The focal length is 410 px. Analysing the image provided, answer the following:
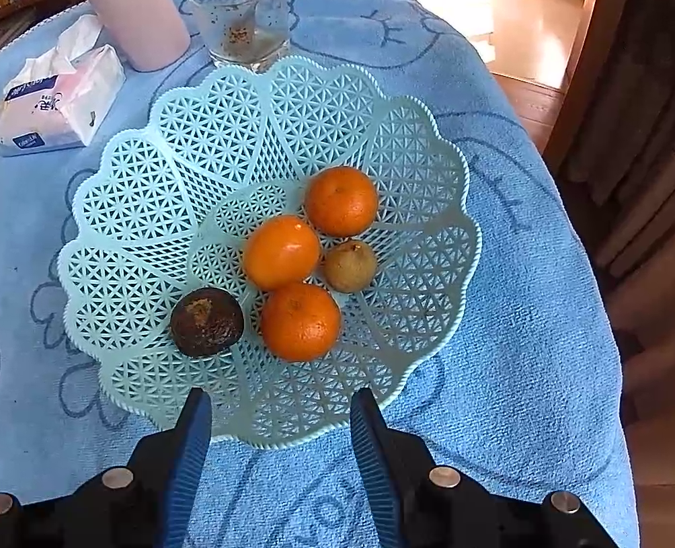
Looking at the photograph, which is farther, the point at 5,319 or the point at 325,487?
the point at 5,319

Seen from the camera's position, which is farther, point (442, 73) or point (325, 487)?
point (442, 73)

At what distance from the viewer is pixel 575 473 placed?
0.510ft

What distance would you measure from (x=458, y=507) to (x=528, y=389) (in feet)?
0.427

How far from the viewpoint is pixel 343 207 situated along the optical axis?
0.211 meters

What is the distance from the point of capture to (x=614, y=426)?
0.161 metres

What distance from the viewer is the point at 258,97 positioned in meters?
0.240

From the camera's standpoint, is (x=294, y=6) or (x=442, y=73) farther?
(x=294, y=6)

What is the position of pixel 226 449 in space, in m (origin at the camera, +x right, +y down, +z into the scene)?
(-0.056, 0.092, 0.196)

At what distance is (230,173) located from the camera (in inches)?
10.06

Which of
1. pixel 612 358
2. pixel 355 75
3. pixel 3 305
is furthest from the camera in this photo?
pixel 3 305

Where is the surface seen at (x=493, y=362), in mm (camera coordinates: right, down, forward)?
(78, 42, 191)

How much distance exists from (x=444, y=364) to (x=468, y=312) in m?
0.029

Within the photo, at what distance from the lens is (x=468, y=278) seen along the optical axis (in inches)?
6.73

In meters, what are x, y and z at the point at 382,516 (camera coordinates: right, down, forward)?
(0.011, 0.051, 0.078)

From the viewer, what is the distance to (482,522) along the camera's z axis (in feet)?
0.206

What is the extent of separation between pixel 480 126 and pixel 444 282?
0.119 meters

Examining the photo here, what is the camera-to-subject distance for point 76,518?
55 millimetres

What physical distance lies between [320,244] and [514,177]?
12.0 centimetres

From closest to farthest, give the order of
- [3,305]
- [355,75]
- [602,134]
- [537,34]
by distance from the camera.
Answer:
[355,75] → [3,305] → [602,134] → [537,34]

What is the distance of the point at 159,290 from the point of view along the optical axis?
0.227 metres

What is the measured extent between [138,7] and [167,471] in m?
0.350

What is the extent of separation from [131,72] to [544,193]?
1.191 ft
